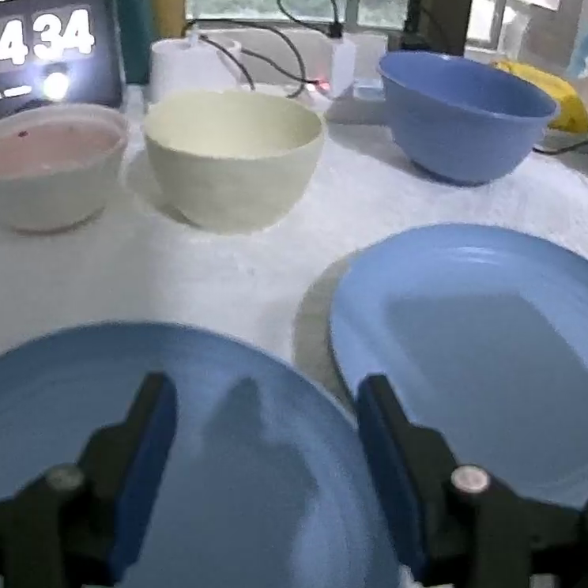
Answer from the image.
Q: how far away is the pink-lined bowl at column 45, row 175 from the big blue bowl at column 464, row 116
Tell me briefly.
A: 28.1 centimeters
Q: Is the cream bowl at column 231, row 167 more than 8 centimeters wide, edge to edge? Yes or no?
A: yes
Q: The tablet clock or the big blue bowl at column 464, row 116: which one is farther away from the camera? Answer in a sentence.
A: The farther one is the tablet clock.
Q: Tell me how far it is between the cream bowl at column 231, row 167 and the tablet clock at column 1, row 61. Tell me briefly.
A: Around 29.8 centimeters.
